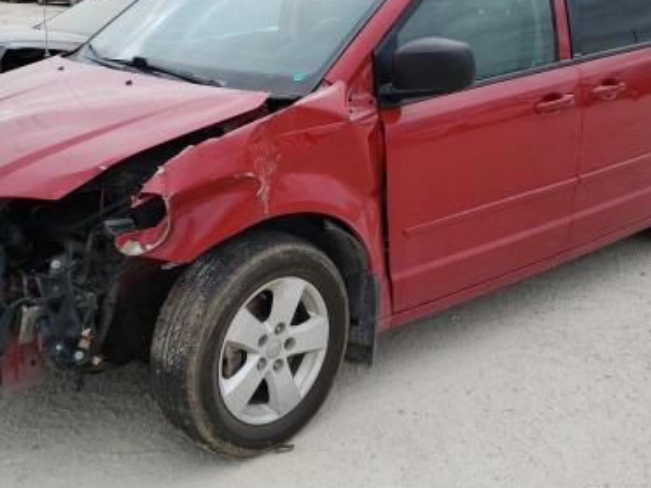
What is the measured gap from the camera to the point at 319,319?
3327 mm

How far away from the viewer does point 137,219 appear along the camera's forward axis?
2.92 m

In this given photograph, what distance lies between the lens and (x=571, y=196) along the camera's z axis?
4.17 m

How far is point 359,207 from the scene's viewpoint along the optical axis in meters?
3.35

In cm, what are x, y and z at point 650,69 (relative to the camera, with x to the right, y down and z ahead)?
(153, -82, 438)

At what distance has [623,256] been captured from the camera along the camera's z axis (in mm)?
5233

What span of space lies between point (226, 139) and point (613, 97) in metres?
2.06

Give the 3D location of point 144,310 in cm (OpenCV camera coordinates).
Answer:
(-61, 22, 318)

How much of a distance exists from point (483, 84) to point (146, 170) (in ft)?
4.67

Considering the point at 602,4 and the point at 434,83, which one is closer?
the point at 434,83

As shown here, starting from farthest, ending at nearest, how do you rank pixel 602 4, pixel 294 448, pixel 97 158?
pixel 602 4 → pixel 294 448 → pixel 97 158

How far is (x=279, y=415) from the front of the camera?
10.9ft

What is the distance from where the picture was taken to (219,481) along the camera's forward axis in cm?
317

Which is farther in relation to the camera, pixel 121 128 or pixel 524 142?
pixel 524 142

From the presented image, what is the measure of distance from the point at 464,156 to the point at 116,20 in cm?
189

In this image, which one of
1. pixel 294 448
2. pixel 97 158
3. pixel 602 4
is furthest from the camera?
pixel 602 4

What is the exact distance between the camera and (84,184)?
2.95 meters

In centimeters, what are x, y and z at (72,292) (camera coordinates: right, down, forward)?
(-79, 15, 294)

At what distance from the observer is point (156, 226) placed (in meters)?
2.86

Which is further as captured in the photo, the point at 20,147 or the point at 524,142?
the point at 524,142

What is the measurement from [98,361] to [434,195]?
4.52ft

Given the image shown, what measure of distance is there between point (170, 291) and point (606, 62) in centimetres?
229

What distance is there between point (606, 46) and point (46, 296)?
2.69 meters
